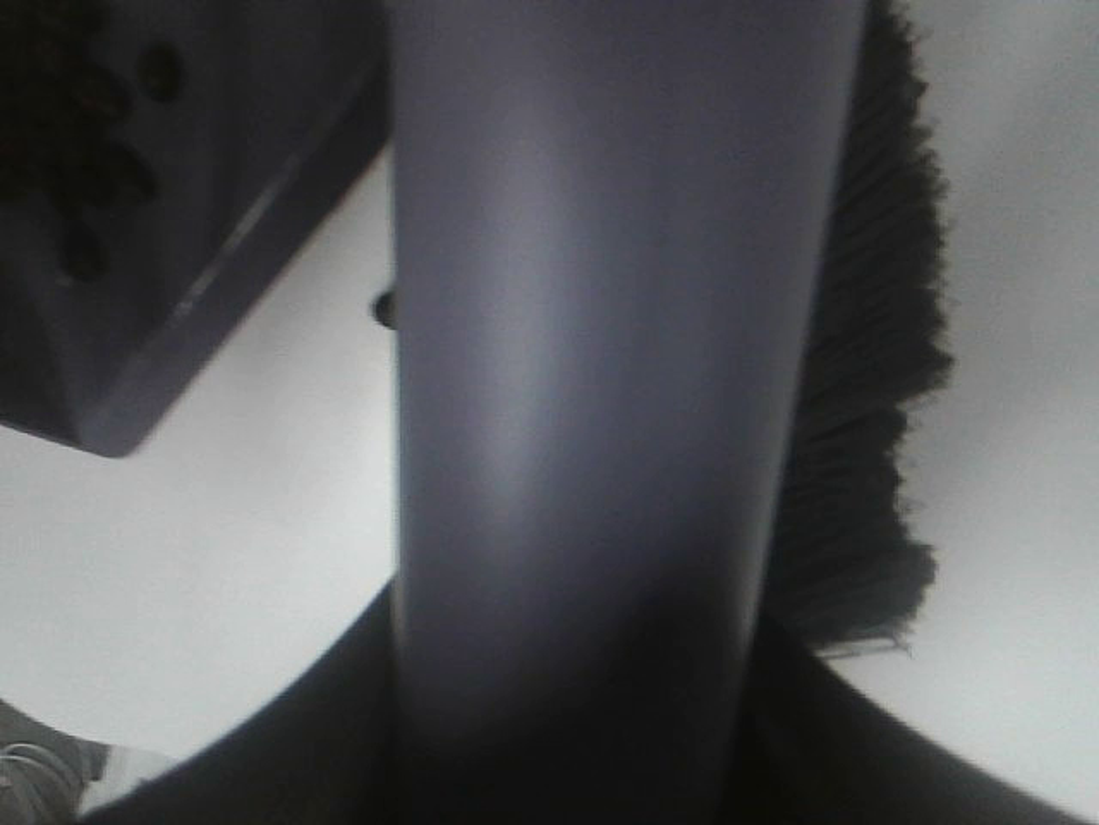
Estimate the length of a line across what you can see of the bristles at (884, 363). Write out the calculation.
Real span ≈ 8.3 cm
Endpoints: (840, 645), (922, 122)
Span in the image = √((922 - 840)² + (645 - 122)²) = 529 px
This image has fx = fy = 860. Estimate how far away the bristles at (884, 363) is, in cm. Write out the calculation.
Depth = focal length × real span / span in the image = 860 × 8.3 / 529 = 13.5 cm
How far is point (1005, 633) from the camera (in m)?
0.136
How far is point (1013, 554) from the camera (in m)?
0.131
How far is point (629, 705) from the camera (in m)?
0.072
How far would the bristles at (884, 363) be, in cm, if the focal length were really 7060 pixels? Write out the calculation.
Depth = focal length × real span / span in the image = 7060 × 8.3 / 529 = 110.8 cm
